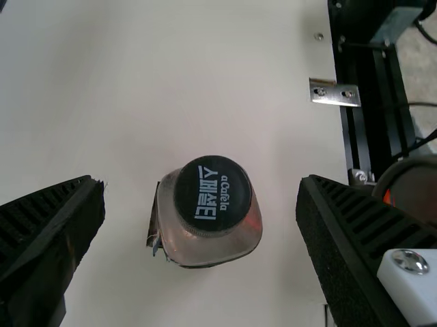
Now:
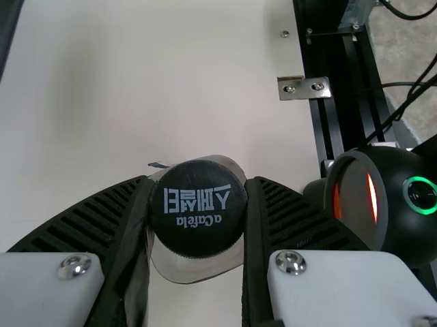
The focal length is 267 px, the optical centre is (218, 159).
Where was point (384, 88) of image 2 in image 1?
[410, 107]
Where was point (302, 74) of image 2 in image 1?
[333, 78]
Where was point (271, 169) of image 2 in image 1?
[297, 171]
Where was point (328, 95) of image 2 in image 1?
[357, 104]
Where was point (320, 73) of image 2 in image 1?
[350, 82]
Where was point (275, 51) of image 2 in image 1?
[308, 51]
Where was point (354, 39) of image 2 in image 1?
[383, 55]
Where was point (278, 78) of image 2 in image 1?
[310, 79]
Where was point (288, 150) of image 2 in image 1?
[316, 153]
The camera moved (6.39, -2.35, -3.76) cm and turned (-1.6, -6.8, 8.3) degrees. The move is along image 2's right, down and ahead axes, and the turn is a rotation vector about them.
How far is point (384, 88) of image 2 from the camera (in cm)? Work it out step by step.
Same point in image 1: (410, 107)
Lens distortion: small
Without the rotation = (410, 107) rotated by (1.6, 6.8, -8.3) degrees = (453, 61)
Disparity in x = 453 − 384 = 69 px
Pixels from centre = 453 − 218 = 235 px
Depth = (focal length × move right − pixels from centre × move ahead) / disparity = (267 × 6.39 − 235 × (-3.76)) / 69 = (1706.13 − (-883.6)) / 69 = 2589.73 / 69 = 37.5 cm
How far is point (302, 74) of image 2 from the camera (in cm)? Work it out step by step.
Same point in image 1: (333, 78)
Lens distortion: small
Without the rotation = (333, 78) rotated by (1.6, 6.8, -8.3) degrees = (359, 45)
Disparity in x = 359 − 302 = 57 px
Pixels from centre = 359 − 218 = 141 px
Depth = (focal length × move right − pixels from centre × move ahead) / disparity = (267 × 6.39 − 141 × (-3.76)) / 57 = (1706.13 − (-530.16)) / 57 = 2236.29 / 57 = 39.2 cm
